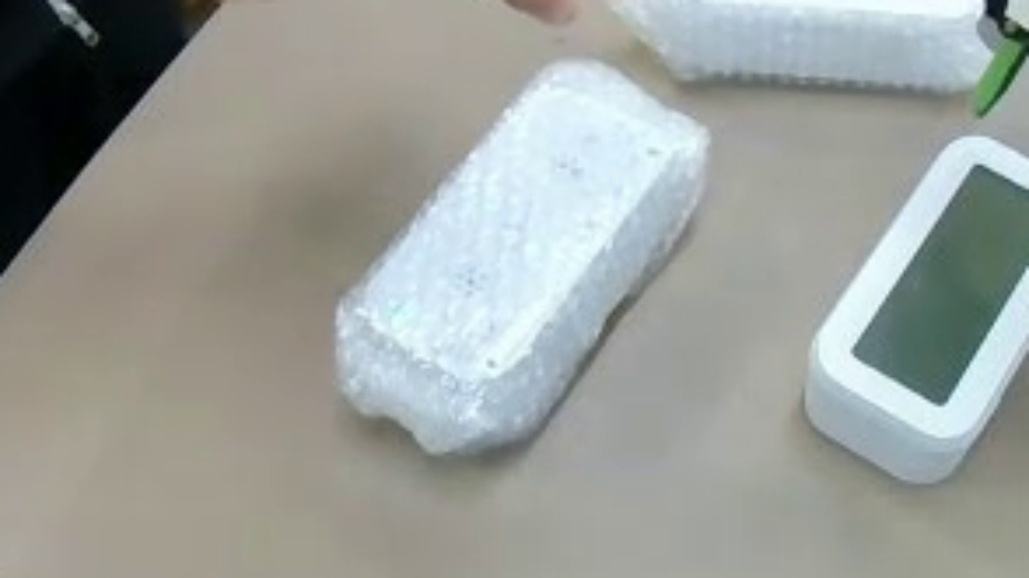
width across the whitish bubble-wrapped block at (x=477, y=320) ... 85 millimeters.
